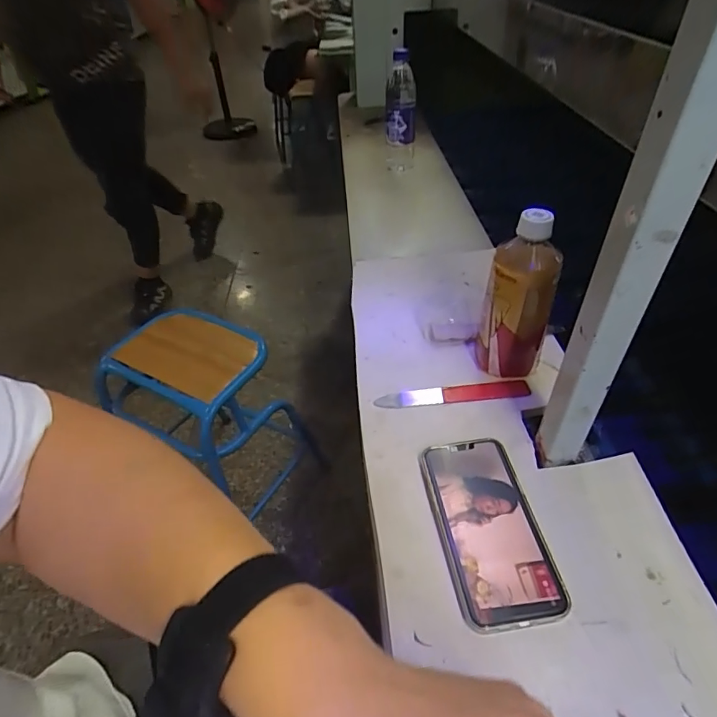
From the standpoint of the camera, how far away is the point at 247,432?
95.4 centimetres

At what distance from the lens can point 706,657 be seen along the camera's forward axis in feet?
1.08

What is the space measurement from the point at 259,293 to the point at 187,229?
511 mm

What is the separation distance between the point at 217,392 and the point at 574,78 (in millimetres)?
947

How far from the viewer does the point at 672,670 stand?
0.32 meters

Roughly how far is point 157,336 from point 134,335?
0.192 ft

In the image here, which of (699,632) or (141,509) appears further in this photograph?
(699,632)

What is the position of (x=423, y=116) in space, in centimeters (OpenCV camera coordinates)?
(16.5, -61.1, 117.5)

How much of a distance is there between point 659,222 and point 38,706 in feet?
1.69

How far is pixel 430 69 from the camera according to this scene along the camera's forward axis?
1101mm

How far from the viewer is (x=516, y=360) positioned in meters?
0.51

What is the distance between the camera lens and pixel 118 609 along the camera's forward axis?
240 millimetres

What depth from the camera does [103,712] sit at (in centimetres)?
37.7

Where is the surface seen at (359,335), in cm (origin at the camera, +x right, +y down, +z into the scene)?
(0.1, -2.9, 58.8)

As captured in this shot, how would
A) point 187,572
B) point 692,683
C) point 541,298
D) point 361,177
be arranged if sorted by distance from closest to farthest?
1. point 187,572
2. point 692,683
3. point 541,298
4. point 361,177

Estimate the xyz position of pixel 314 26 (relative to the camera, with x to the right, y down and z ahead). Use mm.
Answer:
(-213, -1616, 2270)

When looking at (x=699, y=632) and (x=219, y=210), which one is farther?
(x=219, y=210)

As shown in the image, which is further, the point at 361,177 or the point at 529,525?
the point at 361,177

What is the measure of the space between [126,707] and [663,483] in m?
0.56

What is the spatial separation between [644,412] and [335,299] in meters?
1.30

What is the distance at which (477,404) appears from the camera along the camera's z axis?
1.647ft

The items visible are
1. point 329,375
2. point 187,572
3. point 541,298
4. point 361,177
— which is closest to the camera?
point 187,572

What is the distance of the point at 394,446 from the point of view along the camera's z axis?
46.7cm
